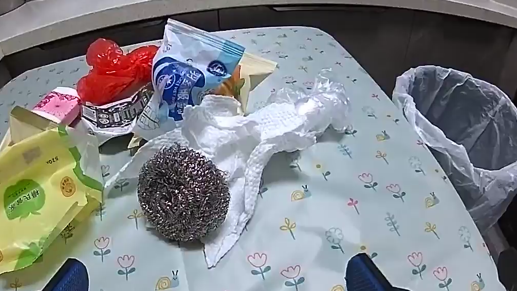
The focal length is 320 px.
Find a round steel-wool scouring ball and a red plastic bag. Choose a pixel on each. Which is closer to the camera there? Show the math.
Round steel-wool scouring ball: pixel (183, 193), depth ~ 23.7 cm
Red plastic bag: pixel (110, 71), depth ~ 38.0 cm
Compare the depths: 23.7 < 38.0
Closer: round steel-wool scouring ball
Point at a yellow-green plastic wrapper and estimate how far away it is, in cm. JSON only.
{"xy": [17, 202], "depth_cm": 26.3}
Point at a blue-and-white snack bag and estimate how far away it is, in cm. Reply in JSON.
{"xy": [184, 77], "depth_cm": 26.8}
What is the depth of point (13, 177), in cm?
25.8
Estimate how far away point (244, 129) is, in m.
0.270
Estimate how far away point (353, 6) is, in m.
0.612
